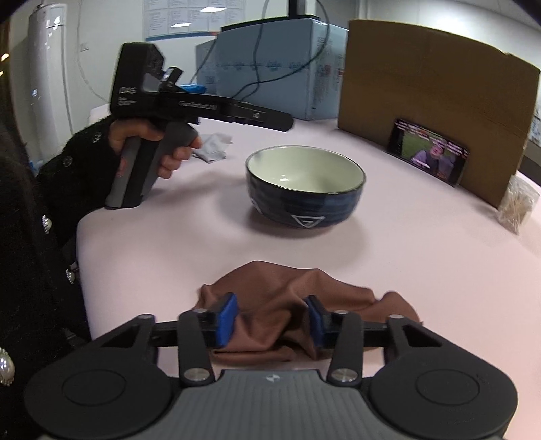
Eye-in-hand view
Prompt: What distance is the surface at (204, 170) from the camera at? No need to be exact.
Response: 34 cm.

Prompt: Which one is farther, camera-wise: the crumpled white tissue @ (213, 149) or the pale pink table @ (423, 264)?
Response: The crumpled white tissue lies farther out.

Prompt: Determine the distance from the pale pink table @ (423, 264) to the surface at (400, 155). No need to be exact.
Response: About 30 cm.

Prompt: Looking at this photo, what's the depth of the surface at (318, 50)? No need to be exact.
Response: 48 cm, roughly.

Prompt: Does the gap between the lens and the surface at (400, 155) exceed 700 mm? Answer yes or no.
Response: No.

